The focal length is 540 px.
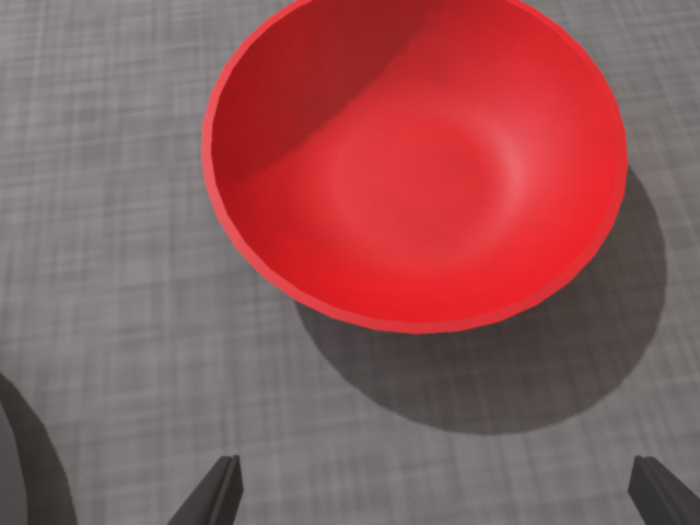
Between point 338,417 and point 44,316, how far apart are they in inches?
4.18

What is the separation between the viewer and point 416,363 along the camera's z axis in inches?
7.02

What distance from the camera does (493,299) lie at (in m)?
0.160

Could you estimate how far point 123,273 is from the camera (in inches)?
7.65

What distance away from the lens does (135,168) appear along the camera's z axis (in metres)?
0.210

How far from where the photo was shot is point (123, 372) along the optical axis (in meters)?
0.181

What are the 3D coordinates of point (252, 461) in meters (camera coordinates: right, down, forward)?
(-0.030, 0.062, 0.169)

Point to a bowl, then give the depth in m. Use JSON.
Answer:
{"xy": [415, 159], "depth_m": 0.203}

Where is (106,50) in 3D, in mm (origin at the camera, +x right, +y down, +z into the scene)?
(-102, -89, 233)

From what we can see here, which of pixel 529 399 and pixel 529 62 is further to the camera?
pixel 529 62

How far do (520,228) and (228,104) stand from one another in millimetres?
107

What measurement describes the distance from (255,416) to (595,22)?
0.213 metres

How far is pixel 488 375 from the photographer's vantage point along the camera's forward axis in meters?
0.176

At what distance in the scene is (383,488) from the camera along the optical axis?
16.5 cm

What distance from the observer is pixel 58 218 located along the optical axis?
203 millimetres

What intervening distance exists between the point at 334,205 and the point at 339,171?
0.014m

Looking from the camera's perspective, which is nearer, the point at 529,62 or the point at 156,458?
the point at 156,458
